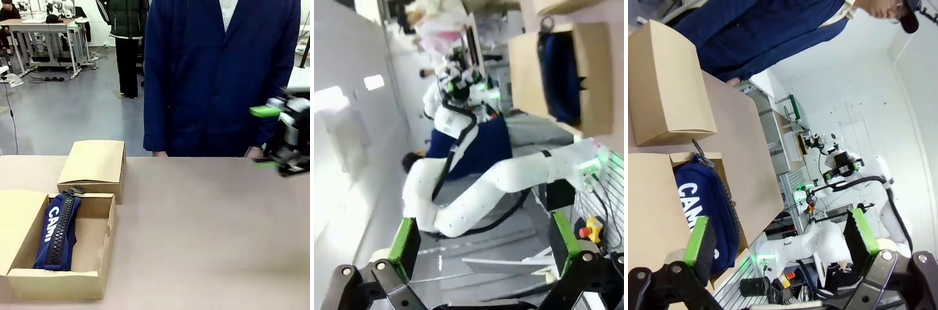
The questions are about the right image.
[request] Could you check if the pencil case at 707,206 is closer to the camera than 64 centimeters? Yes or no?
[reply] Yes.
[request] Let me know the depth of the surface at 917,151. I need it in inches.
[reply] 132.5 inches.
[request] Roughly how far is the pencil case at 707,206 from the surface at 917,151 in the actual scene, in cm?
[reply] 376.4 centimeters.
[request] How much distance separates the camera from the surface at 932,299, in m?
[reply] 0.063 meters.
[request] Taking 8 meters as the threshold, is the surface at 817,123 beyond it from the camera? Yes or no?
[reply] No.
